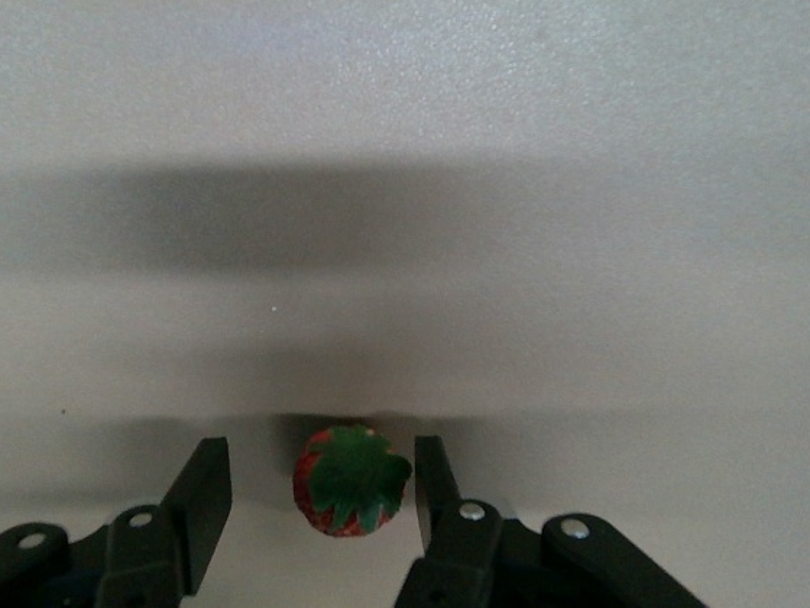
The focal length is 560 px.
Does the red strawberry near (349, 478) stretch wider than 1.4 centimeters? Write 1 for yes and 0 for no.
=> 1
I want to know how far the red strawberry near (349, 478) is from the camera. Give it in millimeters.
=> 148 millimeters
